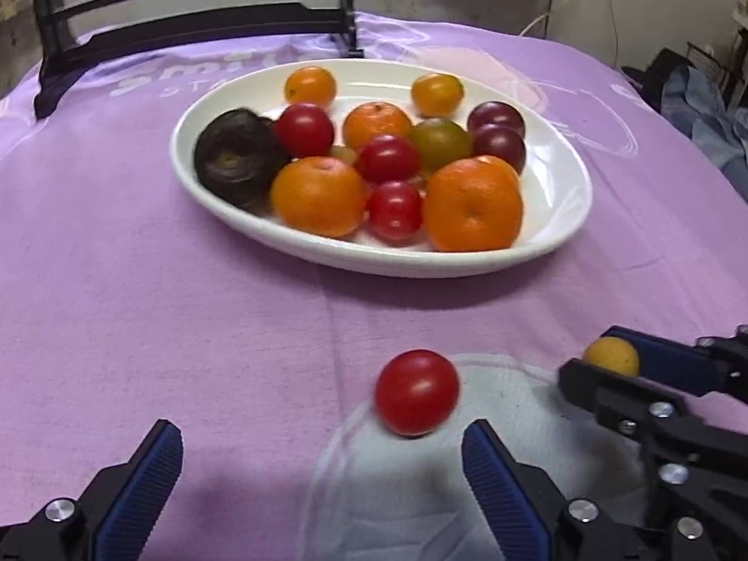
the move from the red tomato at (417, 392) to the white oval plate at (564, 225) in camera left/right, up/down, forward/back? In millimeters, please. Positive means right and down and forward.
(89, -71, 41)
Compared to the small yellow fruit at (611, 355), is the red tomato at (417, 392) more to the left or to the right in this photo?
left
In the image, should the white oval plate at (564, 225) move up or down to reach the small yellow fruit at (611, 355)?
down
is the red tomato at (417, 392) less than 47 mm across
yes
